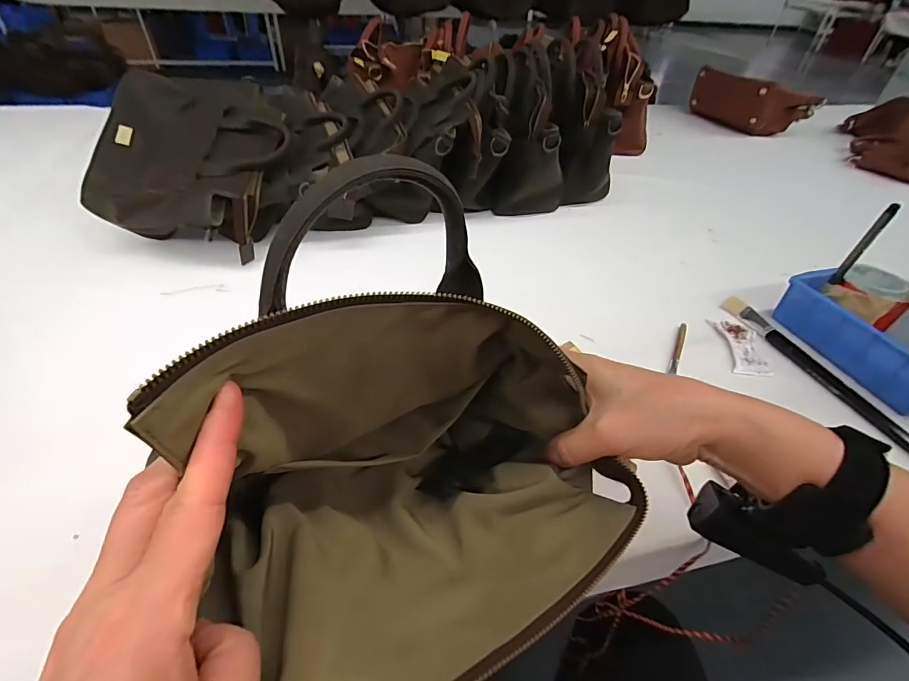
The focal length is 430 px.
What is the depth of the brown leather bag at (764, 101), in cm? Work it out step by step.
Endpoints: (694, 82), (809, 117)
Physical size ≈ 34.5 cm
Apparent size = sqrt((809 - 694)^2 + (117 - 82)^2) = 120 px
Distance = focal length * physical size / apparent size = 430 * 34.5 / 120 = 123.6 cm
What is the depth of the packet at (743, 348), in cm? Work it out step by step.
Endpoints: (706, 320), (772, 374)
Physical size ≈ 10.6 cm
Apparent size = sqrt((772 - 706)^2 + (374 - 320)^2) = 85 px
Distance = focal length * physical size / apparent size = 430 * 10.6 / 85 = 53.6 cm
